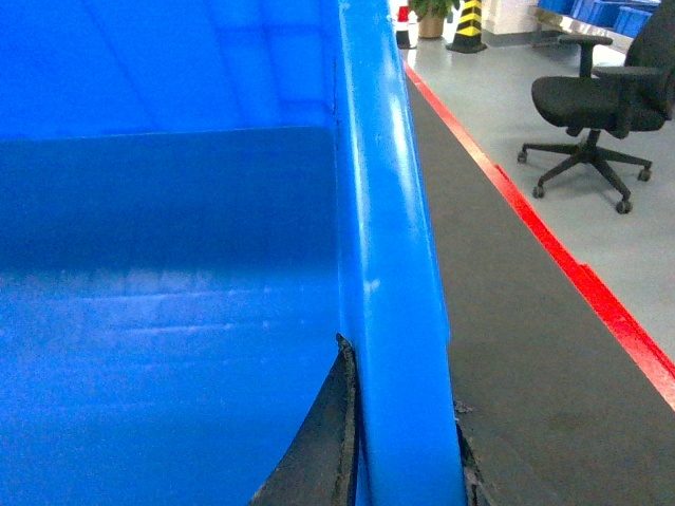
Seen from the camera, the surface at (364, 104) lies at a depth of 10.2 cm.
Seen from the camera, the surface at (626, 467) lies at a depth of 34.3 cm.
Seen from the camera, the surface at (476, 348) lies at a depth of 44.3 cm.
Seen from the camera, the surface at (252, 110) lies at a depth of 27.1 cm.
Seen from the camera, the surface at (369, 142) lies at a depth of 9.7 cm.
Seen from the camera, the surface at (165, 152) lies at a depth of 28.6 cm.
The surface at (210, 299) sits 25.3 cm from the camera.
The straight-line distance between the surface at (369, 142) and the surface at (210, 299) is 18.5 cm.
